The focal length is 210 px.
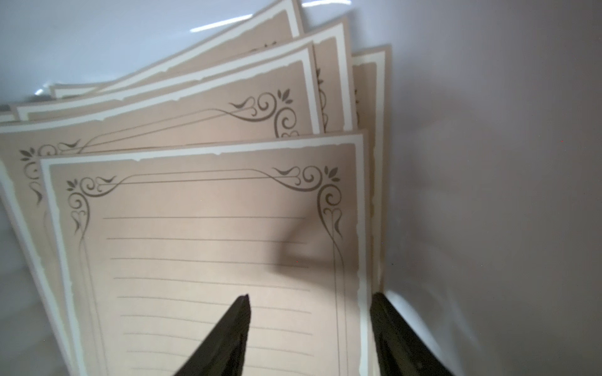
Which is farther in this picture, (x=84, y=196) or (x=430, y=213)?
(x=84, y=196)

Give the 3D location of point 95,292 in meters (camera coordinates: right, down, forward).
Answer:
(-0.131, 0.062, 0.132)

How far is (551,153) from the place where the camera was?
8.1 centimetres

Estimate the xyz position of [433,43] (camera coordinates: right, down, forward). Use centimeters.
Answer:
(4.9, -5.1, 8.1)

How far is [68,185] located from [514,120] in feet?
0.74

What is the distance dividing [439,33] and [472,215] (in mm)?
69

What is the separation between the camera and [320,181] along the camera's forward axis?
9.5 centimetres

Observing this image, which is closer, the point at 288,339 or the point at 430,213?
the point at 430,213

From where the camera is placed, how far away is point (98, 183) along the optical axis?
0.394ft

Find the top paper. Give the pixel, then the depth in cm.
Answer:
[209,248], 11.3 cm

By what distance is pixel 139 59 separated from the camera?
105mm

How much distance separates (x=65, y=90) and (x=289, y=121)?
0.419 ft

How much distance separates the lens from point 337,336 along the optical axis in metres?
0.10

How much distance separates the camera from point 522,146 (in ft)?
0.27

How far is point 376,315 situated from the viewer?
0.09m

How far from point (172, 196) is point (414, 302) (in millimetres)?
131

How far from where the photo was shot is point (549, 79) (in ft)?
0.26
